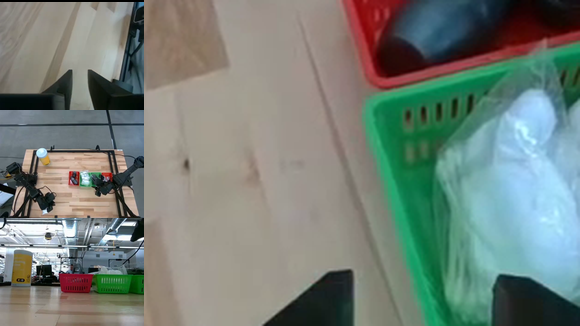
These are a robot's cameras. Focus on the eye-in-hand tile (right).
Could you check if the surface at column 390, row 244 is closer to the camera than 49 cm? yep
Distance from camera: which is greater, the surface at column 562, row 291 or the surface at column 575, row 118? the surface at column 575, row 118
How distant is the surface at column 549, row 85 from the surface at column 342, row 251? 11.7 cm
